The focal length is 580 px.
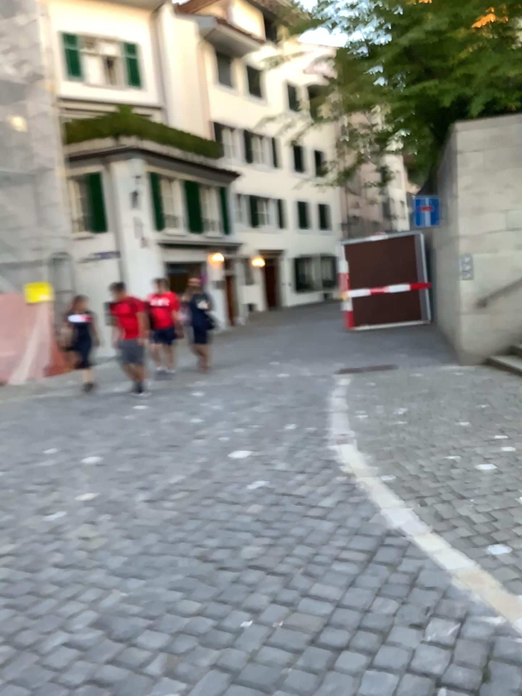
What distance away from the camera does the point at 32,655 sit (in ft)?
7.59

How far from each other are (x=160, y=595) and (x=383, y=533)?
1.24 m

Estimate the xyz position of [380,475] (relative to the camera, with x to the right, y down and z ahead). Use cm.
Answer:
(85, 95, 409)

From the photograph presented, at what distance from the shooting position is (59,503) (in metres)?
4.04

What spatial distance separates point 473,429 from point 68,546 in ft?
10.6

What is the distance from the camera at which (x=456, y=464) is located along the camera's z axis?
407 cm

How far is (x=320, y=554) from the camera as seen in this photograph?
9.75 ft

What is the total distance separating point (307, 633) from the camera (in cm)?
230

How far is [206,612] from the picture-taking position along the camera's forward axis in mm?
2510

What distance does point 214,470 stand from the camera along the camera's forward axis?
457 cm

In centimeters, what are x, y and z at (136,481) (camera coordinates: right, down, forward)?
(-94, 107, 443)

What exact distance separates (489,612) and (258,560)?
111cm

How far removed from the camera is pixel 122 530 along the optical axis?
11.5 feet

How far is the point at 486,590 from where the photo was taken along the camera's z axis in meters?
2.53

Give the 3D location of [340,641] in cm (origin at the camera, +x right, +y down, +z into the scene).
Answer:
(31, 115, 223)
